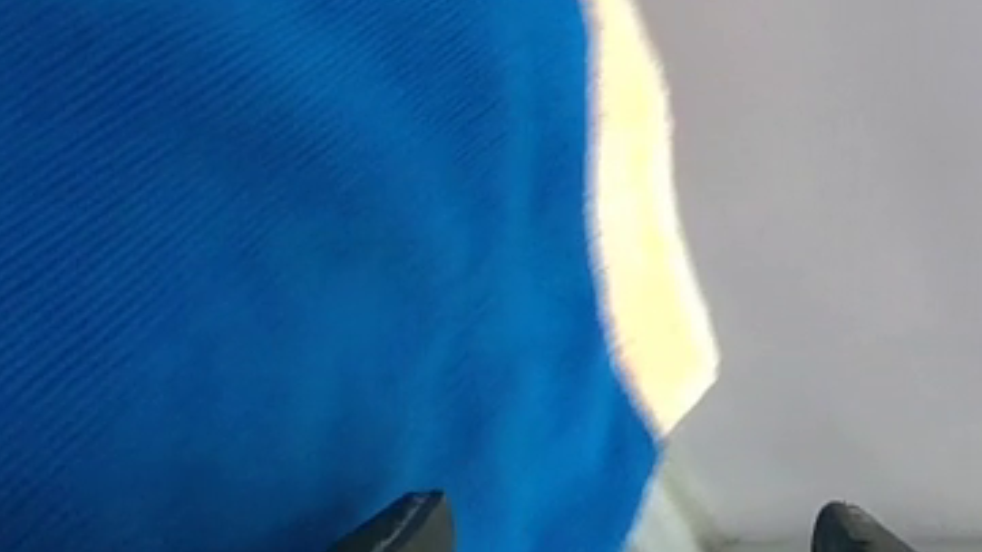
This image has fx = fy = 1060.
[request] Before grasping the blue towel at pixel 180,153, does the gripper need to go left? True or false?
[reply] true
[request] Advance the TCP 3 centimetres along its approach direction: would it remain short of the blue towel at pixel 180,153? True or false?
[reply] false
